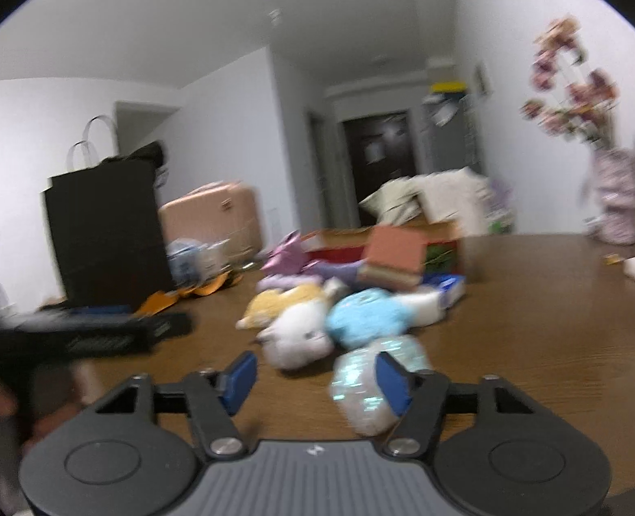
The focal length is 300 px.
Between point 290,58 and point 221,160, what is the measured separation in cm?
157.3

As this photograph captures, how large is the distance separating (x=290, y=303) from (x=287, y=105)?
336.4 centimetres

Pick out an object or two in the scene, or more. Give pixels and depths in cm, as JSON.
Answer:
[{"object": "white plush", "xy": [300, 342], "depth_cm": 26.7}]

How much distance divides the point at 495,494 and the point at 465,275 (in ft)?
1.574

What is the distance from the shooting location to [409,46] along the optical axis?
3.039m

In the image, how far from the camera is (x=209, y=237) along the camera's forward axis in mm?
858

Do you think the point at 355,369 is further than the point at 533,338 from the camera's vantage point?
No

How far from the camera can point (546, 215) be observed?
47.52 inches

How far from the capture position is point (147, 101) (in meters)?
2.810

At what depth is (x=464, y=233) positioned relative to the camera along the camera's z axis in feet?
3.899

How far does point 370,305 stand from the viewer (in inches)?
12.35

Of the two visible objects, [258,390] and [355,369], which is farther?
[258,390]

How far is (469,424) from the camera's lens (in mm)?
159

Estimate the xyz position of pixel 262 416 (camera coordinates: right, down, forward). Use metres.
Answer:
(-0.044, 0.125, 0.213)

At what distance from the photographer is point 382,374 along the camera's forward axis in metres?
0.111

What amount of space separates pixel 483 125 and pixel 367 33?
5.473 ft

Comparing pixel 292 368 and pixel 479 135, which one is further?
pixel 479 135

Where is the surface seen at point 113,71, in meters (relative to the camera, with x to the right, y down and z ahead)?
(-2.110, -2.024, 2.171)
